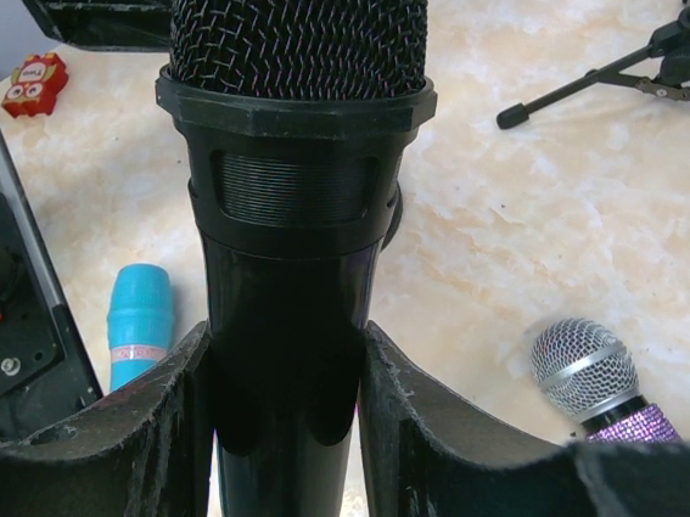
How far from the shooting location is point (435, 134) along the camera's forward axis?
1.382ft

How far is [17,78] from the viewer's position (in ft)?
1.69

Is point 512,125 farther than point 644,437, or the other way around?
point 512,125

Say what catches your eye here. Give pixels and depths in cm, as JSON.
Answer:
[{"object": "purple glitter microphone", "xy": [592, 378], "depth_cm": 27.9}, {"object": "black microphone", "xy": [293, 208], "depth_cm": 9.0}, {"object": "cyan microphone", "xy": [139, 324], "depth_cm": 34.3}]

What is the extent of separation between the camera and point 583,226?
1.209 feet

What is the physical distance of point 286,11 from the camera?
0.08 m

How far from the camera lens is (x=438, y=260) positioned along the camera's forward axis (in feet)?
1.22

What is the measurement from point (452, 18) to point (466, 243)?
225 mm

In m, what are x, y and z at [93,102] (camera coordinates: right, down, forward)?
(-0.250, -0.155, 0.503)

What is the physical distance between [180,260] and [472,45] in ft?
1.00

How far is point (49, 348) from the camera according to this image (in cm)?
37.7

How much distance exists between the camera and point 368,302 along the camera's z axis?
0.12 metres

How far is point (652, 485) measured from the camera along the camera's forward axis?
0.03m

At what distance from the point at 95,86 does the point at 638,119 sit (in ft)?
1.59

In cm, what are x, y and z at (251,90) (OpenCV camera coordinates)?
(-1.5, -2.6, 8.1)

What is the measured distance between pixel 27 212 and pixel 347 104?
0.47m

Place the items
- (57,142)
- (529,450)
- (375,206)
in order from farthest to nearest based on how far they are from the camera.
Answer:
(57,142)
(375,206)
(529,450)

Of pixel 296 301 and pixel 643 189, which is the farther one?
pixel 643 189
